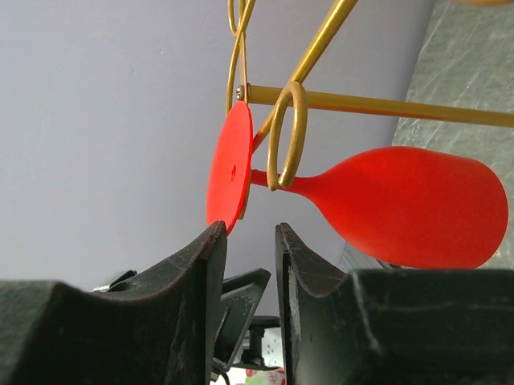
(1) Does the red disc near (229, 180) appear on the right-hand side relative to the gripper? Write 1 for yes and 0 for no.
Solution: 0
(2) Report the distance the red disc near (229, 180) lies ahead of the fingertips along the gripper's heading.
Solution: 2.1 cm.
